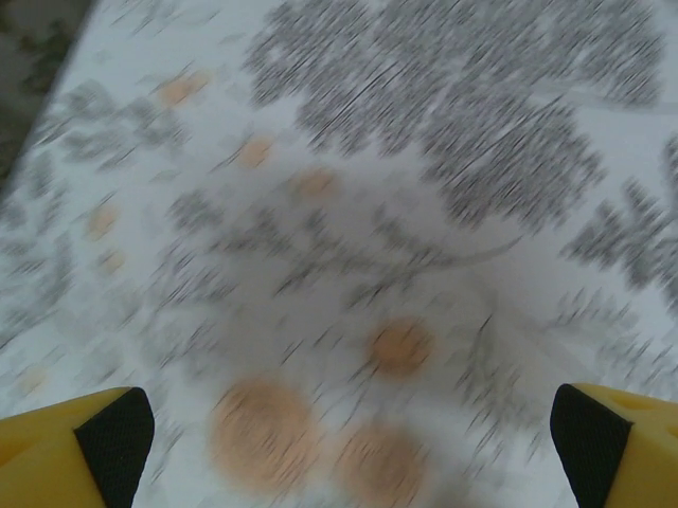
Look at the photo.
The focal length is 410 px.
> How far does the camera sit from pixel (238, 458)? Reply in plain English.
Relative to the camera, pixel (238, 458) sits at a depth of 141 mm.
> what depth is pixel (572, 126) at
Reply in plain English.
The camera is separated from pixel (572, 126) by 145 mm.
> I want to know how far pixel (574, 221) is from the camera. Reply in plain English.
Pixel (574, 221) lies at roughly 138 mm from the camera.
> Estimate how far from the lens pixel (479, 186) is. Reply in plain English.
In camera coordinates, pixel (479, 186) has a depth of 146 mm.
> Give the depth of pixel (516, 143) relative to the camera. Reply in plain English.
Relative to the camera, pixel (516, 143) sits at a depth of 147 mm.
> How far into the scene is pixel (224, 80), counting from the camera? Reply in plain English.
Pixel (224, 80) lies at roughly 173 mm from the camera.
